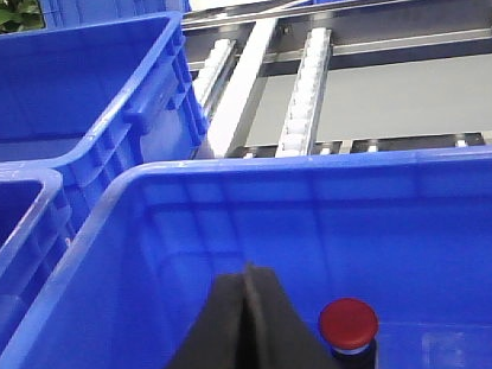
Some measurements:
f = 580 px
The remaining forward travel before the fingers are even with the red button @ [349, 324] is 22.5 centimeters.
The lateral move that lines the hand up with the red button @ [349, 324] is 7.1 centimeters right.
